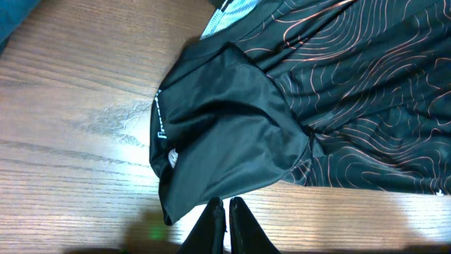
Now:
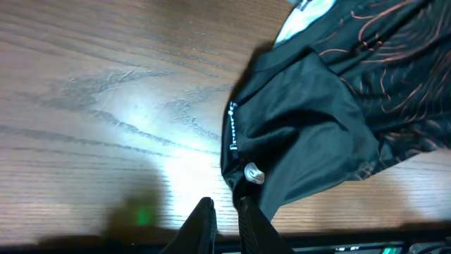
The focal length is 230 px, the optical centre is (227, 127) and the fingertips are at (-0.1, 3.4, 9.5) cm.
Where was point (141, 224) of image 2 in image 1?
[154, 239]
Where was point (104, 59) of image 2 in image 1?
[133, 93]
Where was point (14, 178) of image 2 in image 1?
[51, 192]
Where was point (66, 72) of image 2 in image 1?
[102, 103]
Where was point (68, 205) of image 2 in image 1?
[92, 218]
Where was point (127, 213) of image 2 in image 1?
[143, 227]
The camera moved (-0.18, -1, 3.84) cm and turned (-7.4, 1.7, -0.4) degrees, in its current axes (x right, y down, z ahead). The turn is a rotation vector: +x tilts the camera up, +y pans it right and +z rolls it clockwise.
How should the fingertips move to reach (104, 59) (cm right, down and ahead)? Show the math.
In image 1: (133, 93)
Lens distortion: small
Corrected for the turn = (133, 93) rotated by (7.4, -1.7, 0.4) degrees = (122, 61)
Shift in x = 122 - 104 = 18 px
Pixels from centre = 122 - 227 = -105 px
Depth = (focal length · move right - pixels from centre · move ahead) / shift = (230 · (-0.18) - (-105) · 3.84) / 18 = (-41.4 - (-403.2)) / 18 = 361.8 / 18 = 20.1 cm
Right of the camera ≈ -10.9 cm
Down from the camera ≈ -6.0 cm
Offset = (right, down, depth) - fingertips = (-10.9, -6.0, 20.1) - (-0.1, 3.4, 9.5) = (-10.8, -9.4, 10.6) cm
Between the fingers? no
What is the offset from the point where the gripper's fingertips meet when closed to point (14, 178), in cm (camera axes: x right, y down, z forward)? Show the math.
In image 1: (51, 192)
Lens distortion: small
Corrected for the turn = (51, 192) rotated by (7.4, -1.7, 0.4) degrees = (45, 161)
Shift in x = 45 - 14 = 31 px
Pixels from centre = 45 - 227 = -182 px
Depth = (focal length · move right - pixels from centre · move ahead) / shift = (230 · (-0.18) - (-182) · 3.84) / 31 = (-41.4 - (-698.88)) / 31 = 657.48 / 31 = 21.2 cm
Right of the camera ≈ -19.9 cm
Down from the camera ≈ 4.8 cm
Offset = (right, down, depth) - fingertips = (-19.9, 4.8, 21.2) - (-0.1, 3.4, 9.5) = (-19.8, 1.4, 11.7) cm
Between the fingers? no
